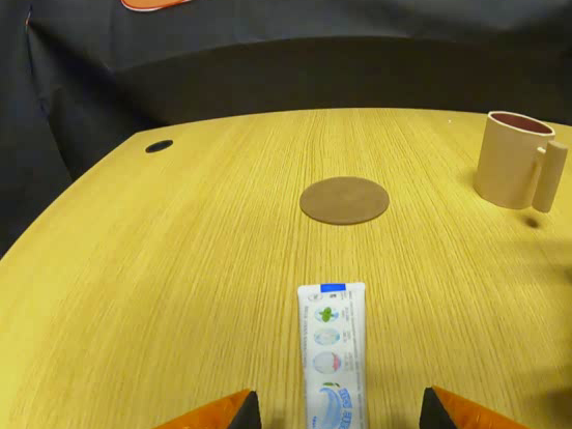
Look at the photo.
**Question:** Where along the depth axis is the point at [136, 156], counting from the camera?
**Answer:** ~20 inches

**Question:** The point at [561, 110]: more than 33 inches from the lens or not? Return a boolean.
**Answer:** false

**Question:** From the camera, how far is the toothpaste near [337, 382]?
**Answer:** ~6 inches

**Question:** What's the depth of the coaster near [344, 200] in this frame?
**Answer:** ~12 inches

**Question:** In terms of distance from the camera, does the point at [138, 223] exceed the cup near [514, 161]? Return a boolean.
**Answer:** true

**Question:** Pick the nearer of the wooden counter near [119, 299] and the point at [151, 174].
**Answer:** the wooden counter near [119, 299]

